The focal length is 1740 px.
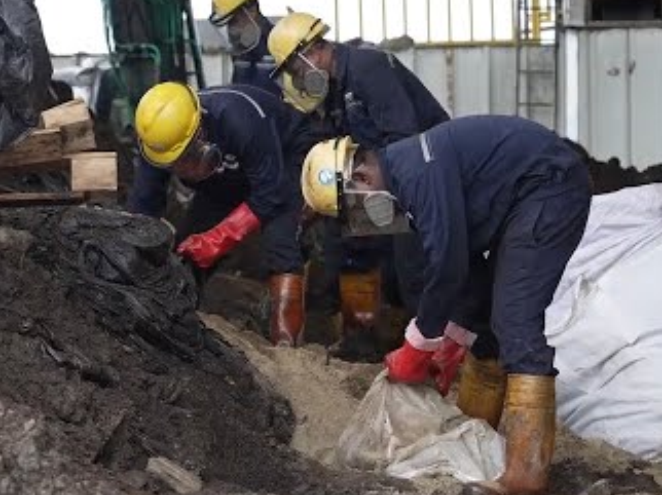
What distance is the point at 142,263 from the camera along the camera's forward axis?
24.6 feet

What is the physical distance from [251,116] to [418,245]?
1.02 m

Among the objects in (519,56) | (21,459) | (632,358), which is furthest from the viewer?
(519,56)

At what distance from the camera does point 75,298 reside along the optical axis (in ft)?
23.0

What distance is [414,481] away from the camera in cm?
632

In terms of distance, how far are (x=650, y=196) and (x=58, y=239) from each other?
2.89 meters

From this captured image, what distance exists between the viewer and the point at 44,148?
7124 millimetres

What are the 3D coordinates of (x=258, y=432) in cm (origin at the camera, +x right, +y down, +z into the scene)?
(-30, 75, 708)

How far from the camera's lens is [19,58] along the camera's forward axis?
6064mm

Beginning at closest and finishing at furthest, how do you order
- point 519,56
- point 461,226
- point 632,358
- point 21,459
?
point 21,459, point 461,226, point 632,358, point 519,56

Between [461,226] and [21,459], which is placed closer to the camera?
[21,459]

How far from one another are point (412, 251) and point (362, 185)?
6.91 ft

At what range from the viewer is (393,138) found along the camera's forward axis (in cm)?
808

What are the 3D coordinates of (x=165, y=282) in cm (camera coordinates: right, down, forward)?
(-72, 15, 756)

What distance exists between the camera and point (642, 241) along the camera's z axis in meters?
8.03

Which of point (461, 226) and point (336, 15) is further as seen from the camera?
point (336, 15)

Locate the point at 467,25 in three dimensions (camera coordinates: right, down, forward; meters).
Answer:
(1.22, -1.97, 15.49)

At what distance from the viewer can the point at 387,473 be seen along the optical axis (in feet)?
21.3

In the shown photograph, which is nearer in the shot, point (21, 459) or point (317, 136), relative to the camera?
point (21, 459)

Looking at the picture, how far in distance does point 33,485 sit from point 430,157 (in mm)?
1934

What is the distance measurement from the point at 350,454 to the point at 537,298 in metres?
1.09

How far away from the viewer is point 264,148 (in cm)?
838

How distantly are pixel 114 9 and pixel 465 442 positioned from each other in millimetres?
6318
